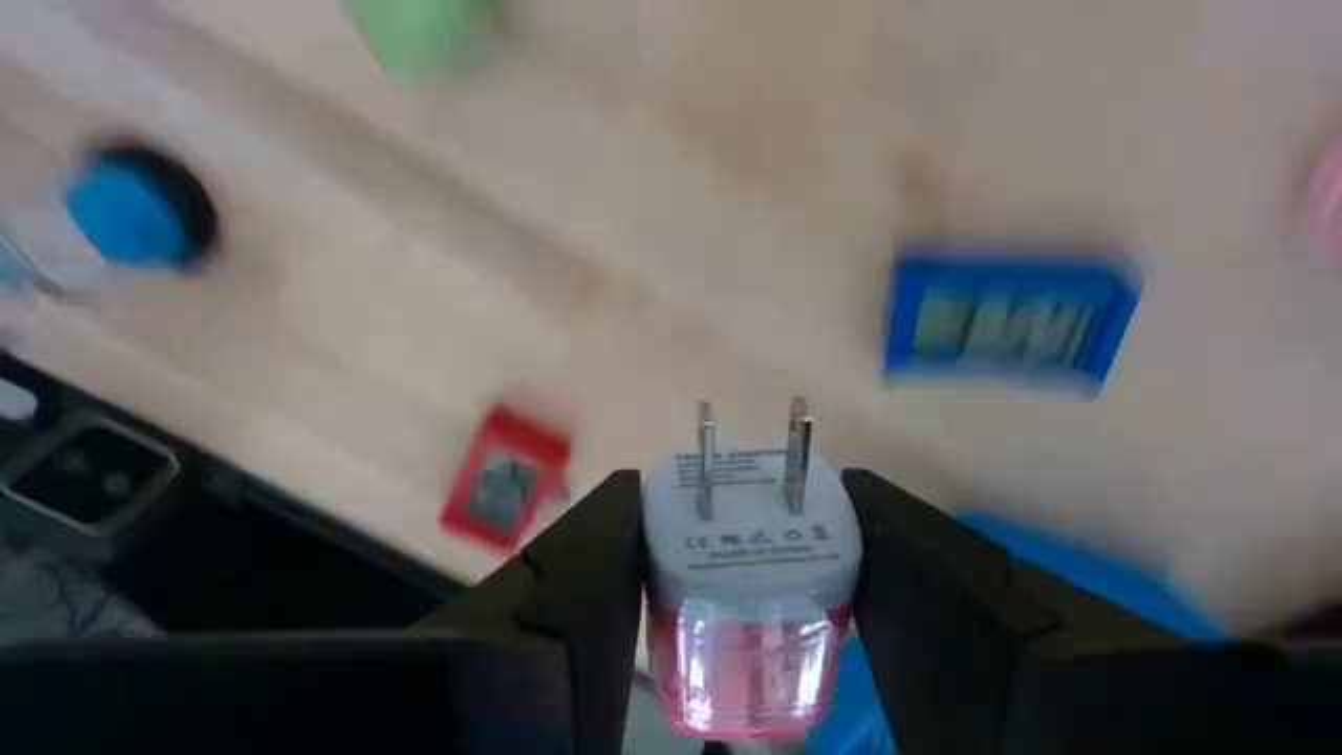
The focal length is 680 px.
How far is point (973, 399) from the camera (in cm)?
22.7
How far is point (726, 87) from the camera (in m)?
0.18
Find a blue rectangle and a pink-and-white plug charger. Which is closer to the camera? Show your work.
Blue rectangle: at (1013, 317), depth ~ 19.9 cm
Pink-and-white plug charger: at (747, 577), depth ~ 8.2 cm
Compare the depths: 8.2 < 19.9
Answer: pink-and-white plug charger
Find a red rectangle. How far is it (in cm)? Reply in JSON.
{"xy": [504, 477], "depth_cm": 27.1}
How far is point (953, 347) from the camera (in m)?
0.21
